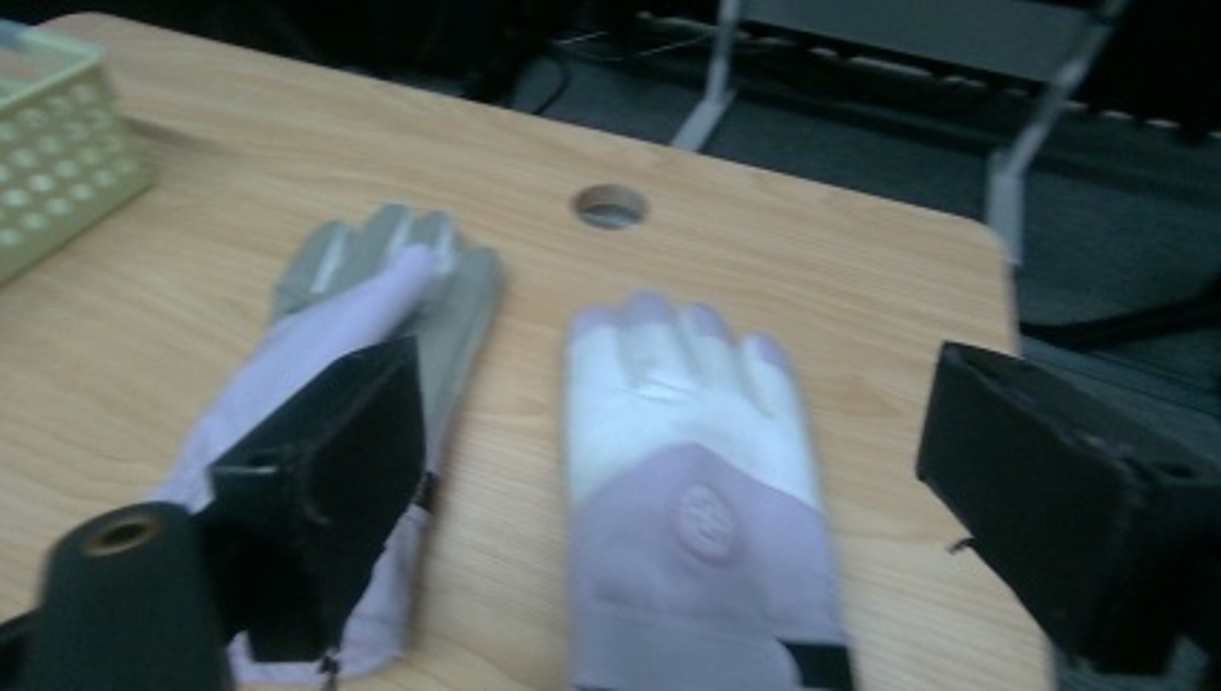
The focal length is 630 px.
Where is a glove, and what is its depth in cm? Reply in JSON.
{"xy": [701, 562], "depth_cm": 21.4}
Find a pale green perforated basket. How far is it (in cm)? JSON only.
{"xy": [73, 168], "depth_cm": 35.0}
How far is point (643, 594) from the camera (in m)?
0.210
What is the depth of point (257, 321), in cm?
33.0
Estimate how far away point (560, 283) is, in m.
0.361
